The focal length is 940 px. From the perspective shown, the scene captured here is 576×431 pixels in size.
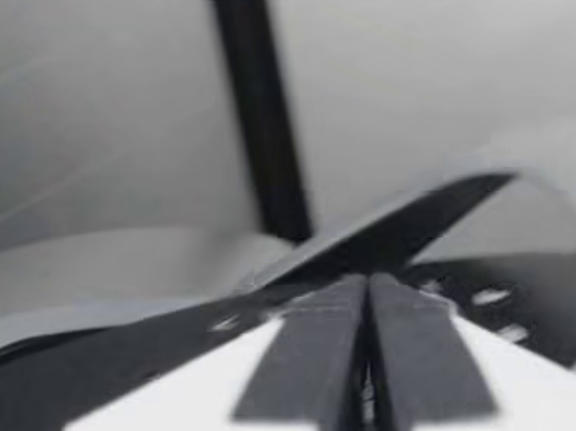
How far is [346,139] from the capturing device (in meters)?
0.477

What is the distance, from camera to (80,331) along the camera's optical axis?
264 mm

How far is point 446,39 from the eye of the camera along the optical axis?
52.5 cm

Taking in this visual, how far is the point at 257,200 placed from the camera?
443 mm

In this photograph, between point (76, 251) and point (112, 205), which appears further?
point (112, 205)

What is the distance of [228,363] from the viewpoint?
84 mm

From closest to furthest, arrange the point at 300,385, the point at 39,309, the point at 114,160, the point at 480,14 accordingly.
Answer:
the point at 300,385 → the point at 39,309 → the point at 114,160 → the point at 480,14

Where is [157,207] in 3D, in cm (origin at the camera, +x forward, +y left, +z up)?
(41.4, 5.6, 0.3)

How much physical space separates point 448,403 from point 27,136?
311 millimetres

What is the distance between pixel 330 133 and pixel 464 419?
0.400 m

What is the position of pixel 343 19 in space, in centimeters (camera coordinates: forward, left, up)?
(45.7, -2.7, 9.4)

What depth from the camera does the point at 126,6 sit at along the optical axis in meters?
0.372

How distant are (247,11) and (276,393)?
340 mm

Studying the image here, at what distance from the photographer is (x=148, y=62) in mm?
387

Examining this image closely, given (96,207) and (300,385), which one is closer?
(300,385)

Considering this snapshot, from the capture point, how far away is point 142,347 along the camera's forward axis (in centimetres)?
23.8

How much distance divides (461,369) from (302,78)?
14.60 inches

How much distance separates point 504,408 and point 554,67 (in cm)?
57.7

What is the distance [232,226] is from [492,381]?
37.0 cm

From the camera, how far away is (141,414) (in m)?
0.073

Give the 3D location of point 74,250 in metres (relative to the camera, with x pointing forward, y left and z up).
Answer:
(0.309, 0.068, -0.011)

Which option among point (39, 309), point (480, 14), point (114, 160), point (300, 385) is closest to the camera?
point (300, 385)

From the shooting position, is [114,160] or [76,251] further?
[114,160]
